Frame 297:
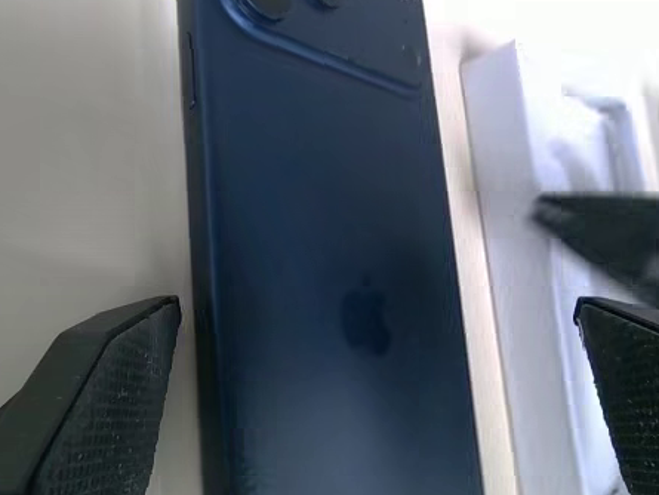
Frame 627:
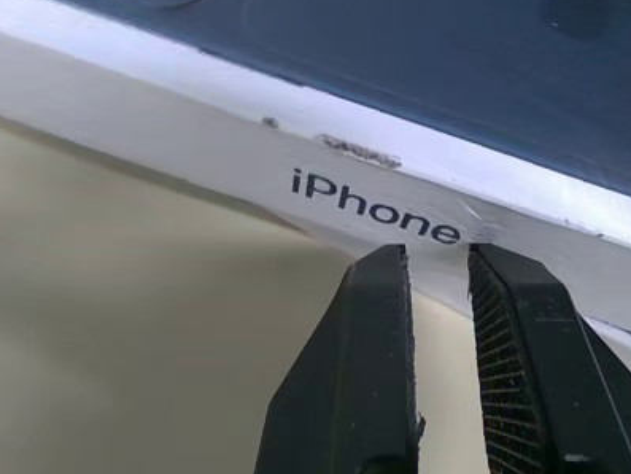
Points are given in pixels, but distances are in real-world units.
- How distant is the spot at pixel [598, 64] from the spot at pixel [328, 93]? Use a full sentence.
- distance from the spot at pixel [328, 93] to the spot at pixel [598, 64] is roughly 4.8 centimetres
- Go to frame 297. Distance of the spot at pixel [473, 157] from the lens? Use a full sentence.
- From where the picture was taken, the spot at pixel [473, 157] is about 18.8 centimetres away.
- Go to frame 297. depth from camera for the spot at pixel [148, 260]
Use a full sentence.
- Along the camera's viewing axis, the spot at pixel [148, 260] is 10.5 centimetres out.
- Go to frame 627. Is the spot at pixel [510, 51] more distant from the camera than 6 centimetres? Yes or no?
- Yes.
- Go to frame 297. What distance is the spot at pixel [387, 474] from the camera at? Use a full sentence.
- Measured from the camera, the spot at pixel [387, 474] is 11.9 centimetres away.
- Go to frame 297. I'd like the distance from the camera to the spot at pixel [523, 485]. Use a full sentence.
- From the look of it, the spot at pixel [523, 485] is 17.4 centimetres from the camera.
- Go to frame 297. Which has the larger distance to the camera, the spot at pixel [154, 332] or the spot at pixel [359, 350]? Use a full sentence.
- For the spot at pixel [154, 332] versus the spot at pixel [359, 350], the deeper object is the spot at pixel [359, 350].
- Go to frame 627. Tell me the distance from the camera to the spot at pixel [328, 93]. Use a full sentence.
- The distance between the lens and the spot at pixel [328, 93] is 9.4 centimetres.
